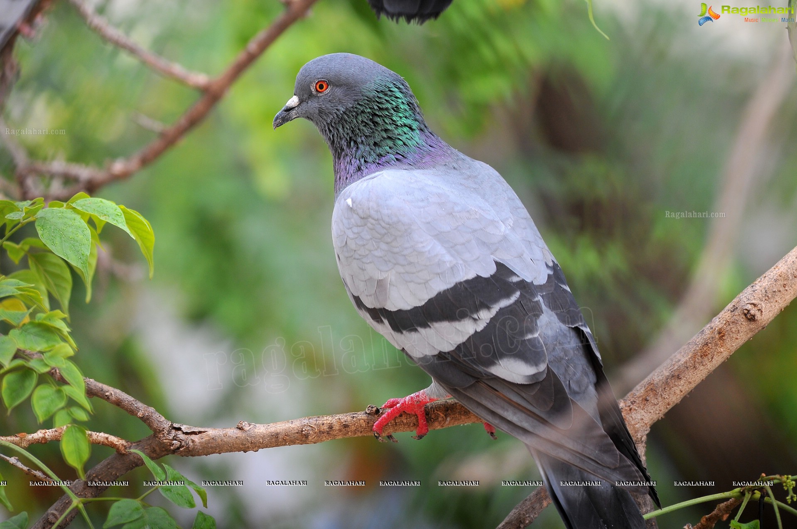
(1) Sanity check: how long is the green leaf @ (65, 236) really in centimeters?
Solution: End to end, the green leaf @ (65, 236) spans about 3.8 centimeters.
